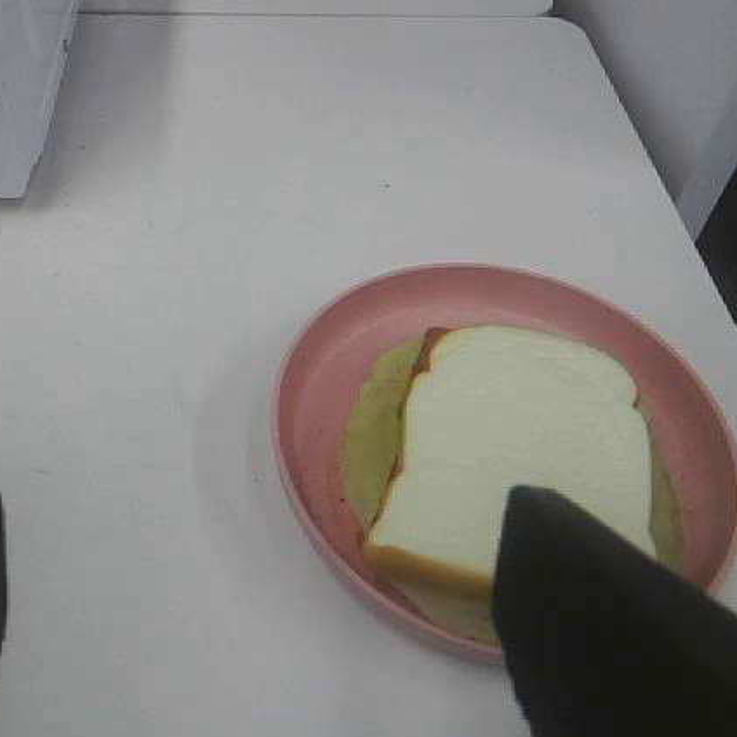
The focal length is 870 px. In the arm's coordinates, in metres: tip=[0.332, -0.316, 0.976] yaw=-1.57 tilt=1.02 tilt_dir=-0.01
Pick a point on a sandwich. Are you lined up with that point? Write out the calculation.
Sandwich: at (513, 437)
Where the gripper would land, going straight down: below the image
Error right in the image ≈ 0.119 m
Error up in the image ≈ 0.138 m
Image right, in the arm's axes = (cos(yaw), sin(yaw)) = (cos(-1.57), sin(-1.57)) = (0.001, -1.000)
Image up, in the arm's axes = (-sin(yaw), cos(yaw)) = (1.000, 0.001)
Move = error right * image right + error up * image up = 0.119 * (0.001, -1.000) + 0.138 * (1.000, 0.001) = (0.138, -0.119) m
Target = tip + move = (0.332, -0.316) + (0.138, -0.119) = (0.470, -0.435) m
Distance to move = sqrt(0.138^2 + (-0.119)^2) = 0.182 m
Lined up (within 0.02 m)? 0.182 >= 0.02, so no
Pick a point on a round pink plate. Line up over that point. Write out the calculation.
Round pink plate: at (296, 379)
Where the gripper would land, going straight down: below the image
Error right in the image ≈ 0.031 m
Error up in the image ≈ 0.187 m
Image right, in the arm's axes = (cos(yaw), sin(yaw)) = (cos(-1.57), sin(-1.57)) = (0.001, -1.000)
Image up, in the arm's axes = (-sin(yaw), cos(yaw)) = (1.000, 0.001)
Move = error right * image right + error up * image up = 0.031 * (0.001, -1.000) + 0.187 * (1.000, 0.001) = (0.187, -0.031) m
Target = tip + move = (0.332, -0.316) + (0.187, -0.031) = (0.519, -0.347) m
Distance to move = sqrt(0.187^2 + (-0.031)^2) = 0.190 m
Lined up before moving (within 0.02 m)? 0.190 >= 0.02, so no
